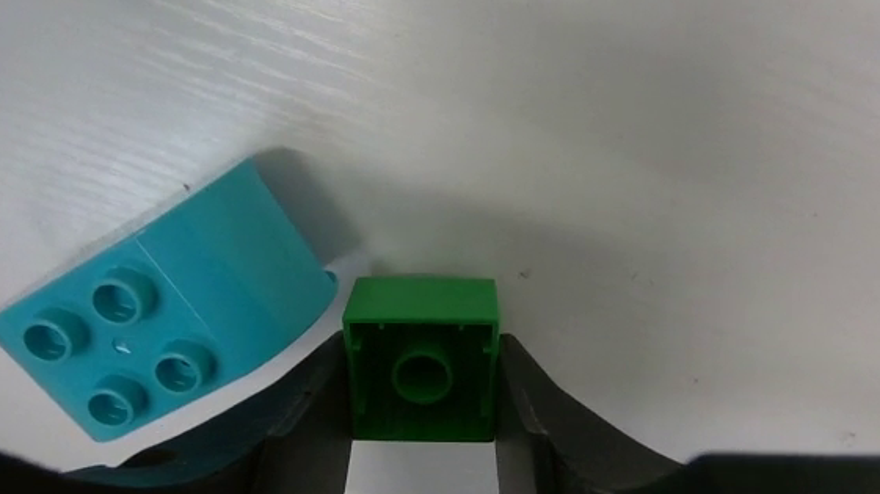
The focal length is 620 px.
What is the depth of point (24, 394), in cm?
15.9
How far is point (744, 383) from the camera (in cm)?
15.3
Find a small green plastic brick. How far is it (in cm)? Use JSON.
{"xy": [419, 334], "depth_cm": 13.3}
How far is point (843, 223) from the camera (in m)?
0.14
